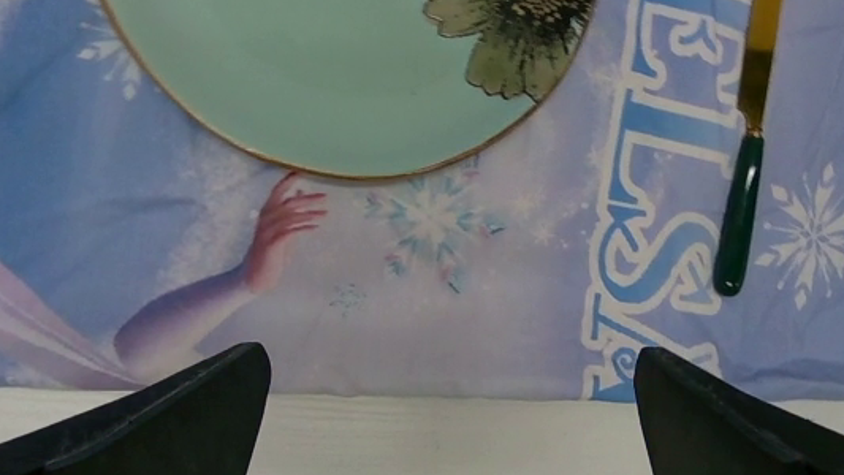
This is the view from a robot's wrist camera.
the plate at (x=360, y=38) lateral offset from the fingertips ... Left 0.043 m.
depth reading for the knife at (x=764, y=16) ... 0.300 m.
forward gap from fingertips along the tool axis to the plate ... 0.157 m.
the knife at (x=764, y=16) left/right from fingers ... Right 0.146 m.
